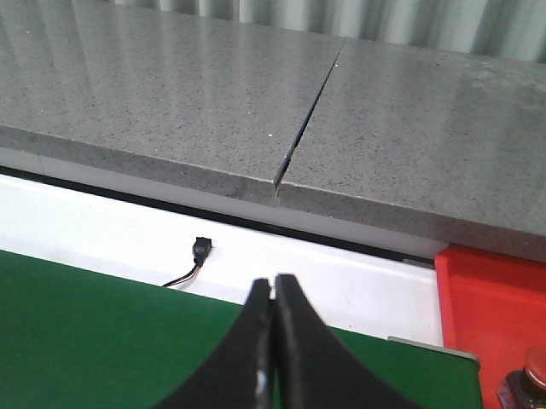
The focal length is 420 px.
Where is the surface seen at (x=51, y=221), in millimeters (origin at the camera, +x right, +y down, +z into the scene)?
(-297, 36, 575)

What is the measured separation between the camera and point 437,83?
79.8 centimetres

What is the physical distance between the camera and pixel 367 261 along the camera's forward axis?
548 mm

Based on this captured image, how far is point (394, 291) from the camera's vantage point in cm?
50.9

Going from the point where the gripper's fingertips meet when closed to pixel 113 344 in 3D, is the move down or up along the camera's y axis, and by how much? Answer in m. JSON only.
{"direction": "down", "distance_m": 0.095}

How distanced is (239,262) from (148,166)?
17.5 centimetres

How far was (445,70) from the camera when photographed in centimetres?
85.7

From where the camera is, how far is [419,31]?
0.97 metres

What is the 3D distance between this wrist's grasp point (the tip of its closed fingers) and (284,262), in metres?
0.43

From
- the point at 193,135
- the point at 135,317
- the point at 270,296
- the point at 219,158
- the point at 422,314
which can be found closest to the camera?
the point at 270,296

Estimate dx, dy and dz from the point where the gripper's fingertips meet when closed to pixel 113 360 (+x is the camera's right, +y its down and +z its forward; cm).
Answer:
(-13.1, 10.4, 22.9)

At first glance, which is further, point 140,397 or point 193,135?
point 193,135

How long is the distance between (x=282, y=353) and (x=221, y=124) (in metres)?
0.55

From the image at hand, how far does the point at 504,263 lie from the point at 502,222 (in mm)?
64

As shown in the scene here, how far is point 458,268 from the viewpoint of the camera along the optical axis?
524mm

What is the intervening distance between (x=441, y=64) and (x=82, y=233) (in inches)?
29.90

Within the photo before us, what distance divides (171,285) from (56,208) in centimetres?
22.9

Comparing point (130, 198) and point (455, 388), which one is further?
point (130, 198)

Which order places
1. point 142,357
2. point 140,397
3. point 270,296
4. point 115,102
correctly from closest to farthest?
point 270,296
point 140,397
point 142,357
point 115,102

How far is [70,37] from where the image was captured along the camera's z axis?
879mm

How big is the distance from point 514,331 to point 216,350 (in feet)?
1.66

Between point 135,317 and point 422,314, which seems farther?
point 422,314

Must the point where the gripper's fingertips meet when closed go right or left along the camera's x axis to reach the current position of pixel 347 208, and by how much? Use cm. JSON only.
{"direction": "right", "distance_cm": 9.1}

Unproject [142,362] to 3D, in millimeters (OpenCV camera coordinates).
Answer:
(-105, 137, 346)

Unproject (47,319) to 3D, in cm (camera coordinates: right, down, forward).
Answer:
(-19.5, 11.0, 37.1)

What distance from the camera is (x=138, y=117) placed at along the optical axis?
62.2cm

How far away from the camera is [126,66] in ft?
2.53
